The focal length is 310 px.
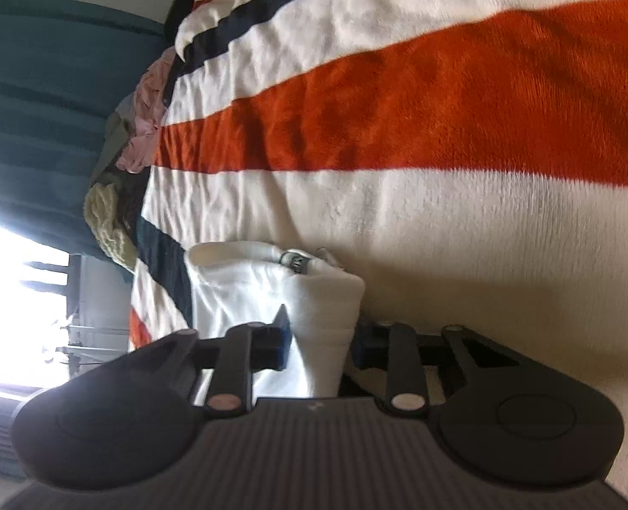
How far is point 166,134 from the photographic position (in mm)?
545

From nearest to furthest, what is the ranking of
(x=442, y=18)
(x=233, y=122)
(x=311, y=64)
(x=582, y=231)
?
(x=582, y=231), (x=442, y=18), (x=311, y=64), (x=233, y=122)

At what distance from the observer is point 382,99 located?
6.31 inches

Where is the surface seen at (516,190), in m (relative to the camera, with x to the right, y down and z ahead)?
(0.074, -0.023, 0.096)

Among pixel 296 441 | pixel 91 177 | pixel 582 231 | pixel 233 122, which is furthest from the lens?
pixel 91 177

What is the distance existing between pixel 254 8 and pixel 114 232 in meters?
1.195

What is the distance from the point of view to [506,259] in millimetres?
99

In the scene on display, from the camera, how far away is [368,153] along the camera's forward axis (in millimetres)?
166

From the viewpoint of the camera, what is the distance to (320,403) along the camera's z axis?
0.059 metres

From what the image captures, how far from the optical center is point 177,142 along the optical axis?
1.624 ft

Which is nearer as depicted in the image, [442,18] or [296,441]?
[296,441]

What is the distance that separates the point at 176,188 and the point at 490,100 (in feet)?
1.597

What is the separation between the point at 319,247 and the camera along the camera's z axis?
19.1 cm

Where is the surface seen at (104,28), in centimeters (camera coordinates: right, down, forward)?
(-125.2, -130.7, 116.9)

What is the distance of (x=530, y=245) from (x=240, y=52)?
1.299 ft

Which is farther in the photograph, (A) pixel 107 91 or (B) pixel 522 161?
(A) pixel 107 91

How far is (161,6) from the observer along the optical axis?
120.9 cm

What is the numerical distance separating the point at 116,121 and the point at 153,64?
332 millimetres

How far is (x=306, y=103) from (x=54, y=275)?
6.478ft

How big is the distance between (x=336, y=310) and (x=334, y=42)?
20.3 centimetres

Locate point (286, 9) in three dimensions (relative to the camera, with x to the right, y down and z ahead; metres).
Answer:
(-0.032, -0.269, 0.268)

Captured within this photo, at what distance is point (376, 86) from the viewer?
0.542ft

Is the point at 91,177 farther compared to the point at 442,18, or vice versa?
the point at 91,177
